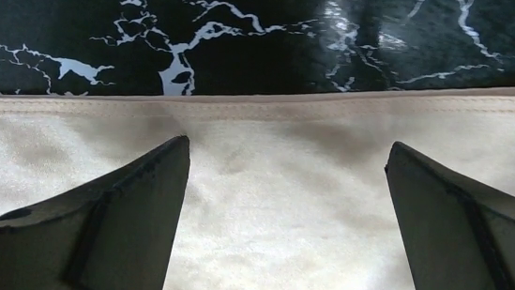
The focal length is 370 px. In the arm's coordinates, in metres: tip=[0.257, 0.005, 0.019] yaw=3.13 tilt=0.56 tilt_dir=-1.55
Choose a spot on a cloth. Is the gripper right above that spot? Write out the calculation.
Cloth: at (288, 239)
Spot straight below the gripper: (284, 148)
Offset right in the image ~ 0.001 m
Offset up in the image ~ -0.050 m
Image right, in the arm's axes = (cos(yaw), sin(yaw)) = (cos(3.13), sin(3.13)) = (-1.000, 0.012)
Image up, in the arm's axes = (-sin(yaw), cos(yaw)) = (-0.012, -1.000)
Move = offset right * image right + offset up * image up = 0.001 * (-1.000, 0.012) + (-0.050) * (-0.012, -1.000) = (0.000, 0.050) m
Goal = tip + move = (0.257, 0.005) + (0.000, 0.050) = (0.257, 0.055) m
Distance to move = sqrt(0.000**2 + 0.050**2) = 0.050 m
Lined up (within 0.02 m)? 0.050 >= 0.02, so no
